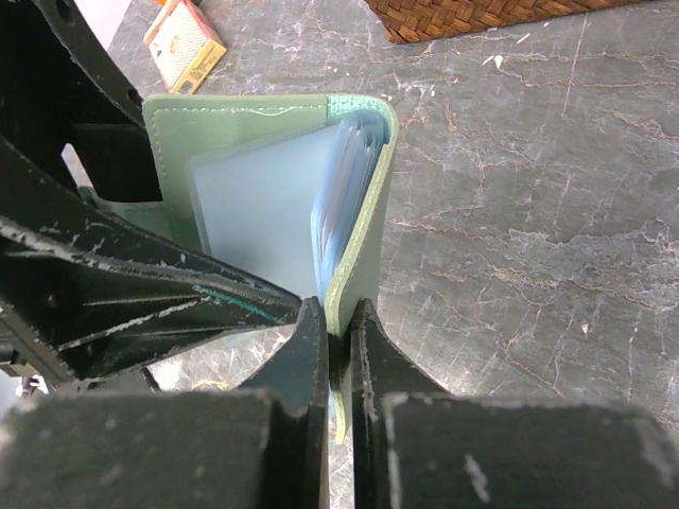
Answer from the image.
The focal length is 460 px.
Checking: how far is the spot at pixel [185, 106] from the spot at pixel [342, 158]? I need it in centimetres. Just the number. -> 5.9
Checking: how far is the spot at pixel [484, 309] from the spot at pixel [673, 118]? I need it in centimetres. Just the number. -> 12.5
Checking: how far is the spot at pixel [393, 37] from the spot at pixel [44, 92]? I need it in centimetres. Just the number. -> 22.5
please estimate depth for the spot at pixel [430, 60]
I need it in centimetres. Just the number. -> 29.4
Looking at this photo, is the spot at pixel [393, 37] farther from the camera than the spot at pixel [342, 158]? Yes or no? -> yes
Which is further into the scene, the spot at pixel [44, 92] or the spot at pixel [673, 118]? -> spot at pixel [673, 118]
